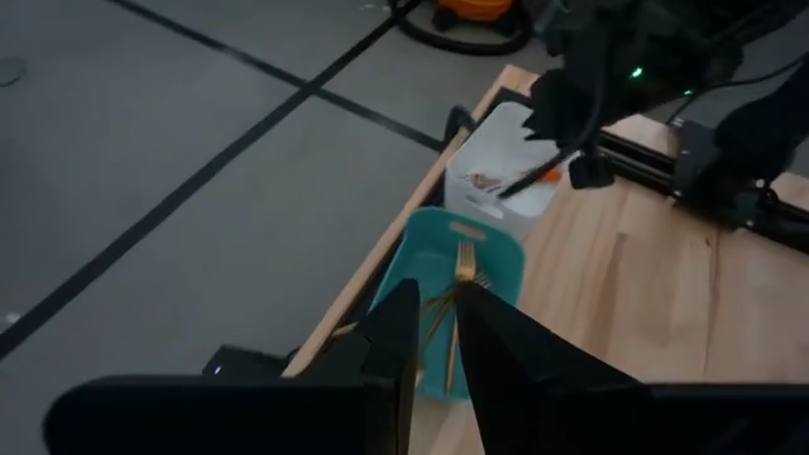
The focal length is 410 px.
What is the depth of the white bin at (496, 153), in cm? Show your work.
Actual size: about 15.3 cm
Edge pixels: (465, 143), (549, 201)
Size in the image = sqrt((549 - 465)^2 + (201 - 143)^2) = 102 px
Distance = focal length * actual size / size in the image = 410 * 15.3 / 102 = 61.5 cm
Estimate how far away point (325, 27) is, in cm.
234.9
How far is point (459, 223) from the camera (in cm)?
49.5
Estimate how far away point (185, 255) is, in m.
1.406
